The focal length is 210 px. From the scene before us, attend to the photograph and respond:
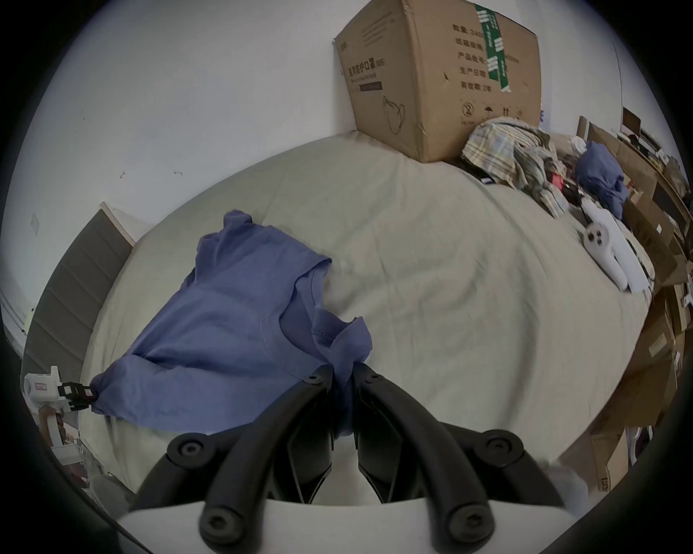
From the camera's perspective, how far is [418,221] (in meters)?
0.30

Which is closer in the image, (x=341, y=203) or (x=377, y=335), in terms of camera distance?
(x=377, y=335)

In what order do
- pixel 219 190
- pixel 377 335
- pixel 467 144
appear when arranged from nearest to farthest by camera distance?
pixel 377 335 → pixel 467 144 → pixel 219 190

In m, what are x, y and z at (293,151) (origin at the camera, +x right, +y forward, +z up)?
(-0.231, 0.776, 0.555)

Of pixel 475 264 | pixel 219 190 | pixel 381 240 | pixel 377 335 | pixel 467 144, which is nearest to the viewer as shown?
pixel 377 335

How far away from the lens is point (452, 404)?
14.4 cm

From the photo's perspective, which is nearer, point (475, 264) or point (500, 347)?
point (500, 347)

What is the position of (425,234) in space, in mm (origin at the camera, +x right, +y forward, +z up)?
(115, 281, 63)

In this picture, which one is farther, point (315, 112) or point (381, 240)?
point (315, 112)

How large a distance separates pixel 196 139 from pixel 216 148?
4.55 inches

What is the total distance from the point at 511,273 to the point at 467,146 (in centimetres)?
35.1

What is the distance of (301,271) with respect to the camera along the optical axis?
0.26m

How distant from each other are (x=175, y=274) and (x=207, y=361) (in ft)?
1.02

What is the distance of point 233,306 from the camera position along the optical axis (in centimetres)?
25.1

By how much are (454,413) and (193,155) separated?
47.63 inches

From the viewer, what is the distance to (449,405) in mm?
143

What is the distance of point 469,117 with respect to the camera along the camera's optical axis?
13.93 inches

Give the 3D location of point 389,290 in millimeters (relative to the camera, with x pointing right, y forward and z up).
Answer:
(50, 235, -15)

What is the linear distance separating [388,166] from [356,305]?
39.6 centimetres

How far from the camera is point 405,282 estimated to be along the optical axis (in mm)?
237

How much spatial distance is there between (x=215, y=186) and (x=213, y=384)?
3.090ft

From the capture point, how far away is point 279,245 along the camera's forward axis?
0.979ft

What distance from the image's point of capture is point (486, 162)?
335 mm
